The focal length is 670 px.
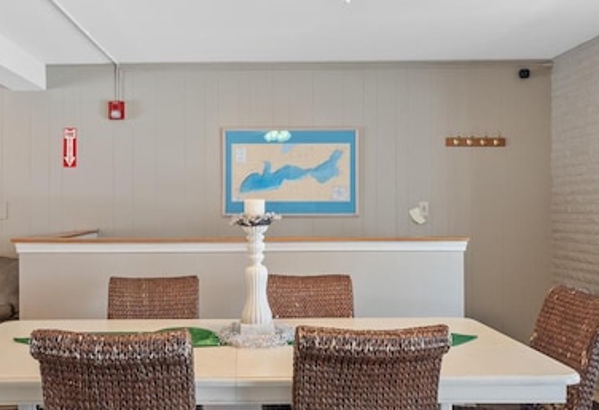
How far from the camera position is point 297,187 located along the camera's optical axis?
16.8ft

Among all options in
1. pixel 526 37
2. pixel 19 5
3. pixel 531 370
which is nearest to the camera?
pixel 531 370

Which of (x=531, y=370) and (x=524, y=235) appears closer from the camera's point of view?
(x=531, y=370)

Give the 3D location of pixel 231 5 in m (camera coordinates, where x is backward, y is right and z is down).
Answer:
(-3.67, -0.37, -1.10)

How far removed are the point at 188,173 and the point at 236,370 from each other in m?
3.28

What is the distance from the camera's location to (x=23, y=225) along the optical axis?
201 inches

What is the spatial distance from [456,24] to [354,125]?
4.14 feet

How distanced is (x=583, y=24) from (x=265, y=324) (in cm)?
295

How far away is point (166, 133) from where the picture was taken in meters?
5.15

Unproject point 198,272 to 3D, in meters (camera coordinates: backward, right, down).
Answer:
(-3.96, -0.60, 0.40)

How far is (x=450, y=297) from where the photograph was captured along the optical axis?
4067mm

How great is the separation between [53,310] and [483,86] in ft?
11.5

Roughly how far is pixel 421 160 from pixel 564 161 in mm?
1016

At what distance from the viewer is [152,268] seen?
3.93m

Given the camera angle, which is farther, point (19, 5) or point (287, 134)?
point (287, 134)

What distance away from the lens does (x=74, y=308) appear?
12.7 ft

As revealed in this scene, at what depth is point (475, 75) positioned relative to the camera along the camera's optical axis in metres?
5.21

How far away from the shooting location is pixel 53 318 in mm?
3913

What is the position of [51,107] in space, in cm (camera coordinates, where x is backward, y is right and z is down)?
(-512, -193, -76)

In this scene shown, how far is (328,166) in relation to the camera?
515cm

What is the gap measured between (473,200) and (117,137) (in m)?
2.80

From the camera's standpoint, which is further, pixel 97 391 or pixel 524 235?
pixel 524 235

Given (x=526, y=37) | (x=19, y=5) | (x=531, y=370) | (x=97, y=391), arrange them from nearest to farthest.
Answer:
(x=97, y=391)
(x=531, y=370)
(x=19, y=5)
(x=526, y=37)
